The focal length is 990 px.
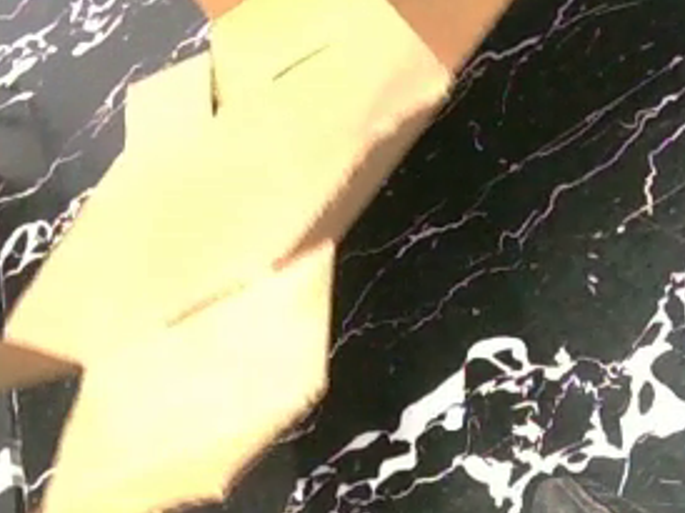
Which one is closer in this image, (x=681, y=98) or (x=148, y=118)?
(x=681, y=98)

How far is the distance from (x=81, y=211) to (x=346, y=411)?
19.1 cm

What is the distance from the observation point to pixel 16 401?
433mm

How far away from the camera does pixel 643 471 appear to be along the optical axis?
0.266m

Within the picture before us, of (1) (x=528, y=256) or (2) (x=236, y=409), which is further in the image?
(1) (x=528, y=256)

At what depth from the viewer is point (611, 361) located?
0.939 ft

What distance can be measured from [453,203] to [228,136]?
4.43 inches

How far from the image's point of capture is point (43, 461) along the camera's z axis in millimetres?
402

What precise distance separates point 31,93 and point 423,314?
0.305m

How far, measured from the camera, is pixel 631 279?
296 mm

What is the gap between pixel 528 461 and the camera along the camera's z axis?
286 mm

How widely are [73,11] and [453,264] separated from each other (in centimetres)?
31.7

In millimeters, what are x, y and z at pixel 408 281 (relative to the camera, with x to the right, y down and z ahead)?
(23, 9, 341)

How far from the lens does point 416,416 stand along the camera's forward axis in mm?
313

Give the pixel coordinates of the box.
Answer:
(228, 256)

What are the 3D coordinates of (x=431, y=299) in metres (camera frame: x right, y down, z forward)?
(0.030, 0.015, 0.332)

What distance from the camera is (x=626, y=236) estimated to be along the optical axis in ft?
0.996

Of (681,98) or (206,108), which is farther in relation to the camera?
(206,108)
